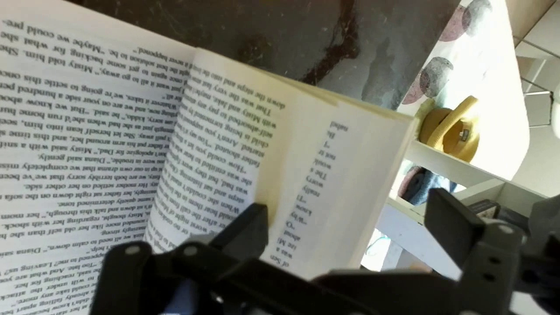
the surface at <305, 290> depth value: 0.080 m
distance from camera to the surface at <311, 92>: 0.145 m
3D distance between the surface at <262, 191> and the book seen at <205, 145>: 0.036 m
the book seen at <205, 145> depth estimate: 0.158 m
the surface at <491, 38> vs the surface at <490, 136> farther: the surface at <490, 136>
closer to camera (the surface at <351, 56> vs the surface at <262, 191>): the surface at <262, 191>
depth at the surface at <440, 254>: 0.334 m
